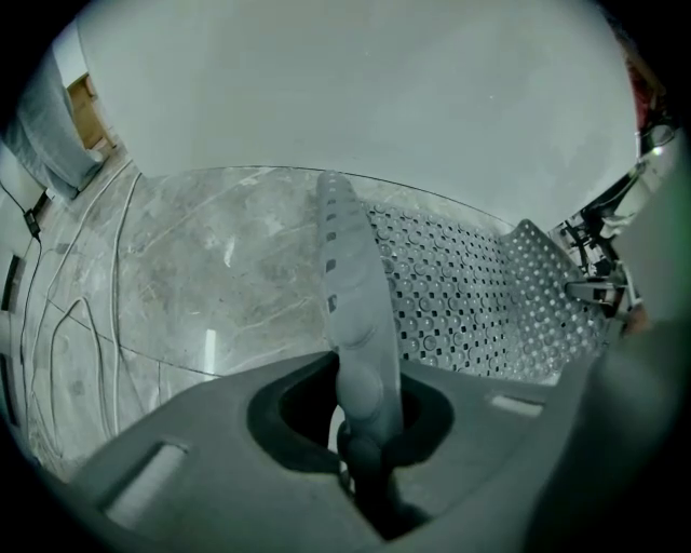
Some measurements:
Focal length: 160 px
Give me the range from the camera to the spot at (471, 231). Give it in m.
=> Roughly 0.308 meters.
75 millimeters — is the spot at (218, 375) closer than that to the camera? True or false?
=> False.
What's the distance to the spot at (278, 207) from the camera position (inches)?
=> Roughly 9.3 inches.
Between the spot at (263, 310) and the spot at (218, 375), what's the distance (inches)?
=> Roughly 3.9 inches.
